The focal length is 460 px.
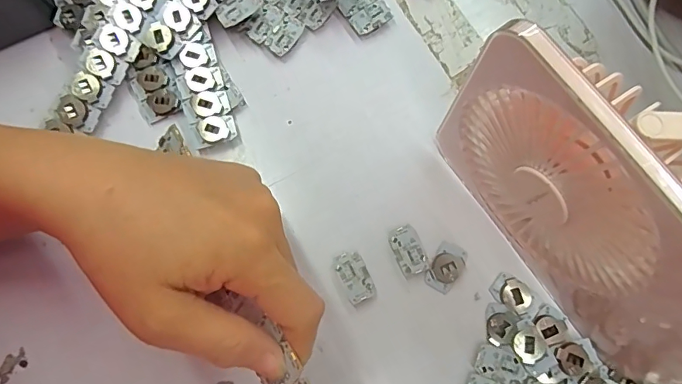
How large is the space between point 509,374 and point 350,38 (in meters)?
0.242

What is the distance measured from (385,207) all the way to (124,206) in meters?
0.162

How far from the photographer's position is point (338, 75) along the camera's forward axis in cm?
32.0

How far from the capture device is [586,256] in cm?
23.1

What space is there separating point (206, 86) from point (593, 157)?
23.2 centimetres

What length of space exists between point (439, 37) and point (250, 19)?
5.30 inches

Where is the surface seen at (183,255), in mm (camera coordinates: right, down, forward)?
(-60, 24, 175)

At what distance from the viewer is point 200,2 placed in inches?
12.26

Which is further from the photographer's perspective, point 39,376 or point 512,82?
point 39,376

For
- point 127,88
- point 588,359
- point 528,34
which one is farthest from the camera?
point 127,88

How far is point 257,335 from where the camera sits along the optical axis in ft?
0.655

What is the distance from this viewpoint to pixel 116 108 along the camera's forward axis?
309mm

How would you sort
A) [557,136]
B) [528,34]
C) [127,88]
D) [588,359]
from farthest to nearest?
[127,88] → [588,359] → [557,136] → [528,34]

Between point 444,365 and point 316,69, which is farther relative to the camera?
point 316,69

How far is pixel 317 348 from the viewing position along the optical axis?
0.273 m

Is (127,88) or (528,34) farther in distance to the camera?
(127,88)

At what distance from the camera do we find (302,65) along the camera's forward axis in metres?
0.324

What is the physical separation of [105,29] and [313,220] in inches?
7.35

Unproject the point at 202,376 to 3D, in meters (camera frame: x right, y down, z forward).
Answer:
(-0.082, 0.109, 0.270)

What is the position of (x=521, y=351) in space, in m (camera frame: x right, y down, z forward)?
(0.104, 0.091, 0.263)

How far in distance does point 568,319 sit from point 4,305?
1.131ft

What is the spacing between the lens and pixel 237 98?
30.9 cm

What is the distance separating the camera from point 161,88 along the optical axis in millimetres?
309
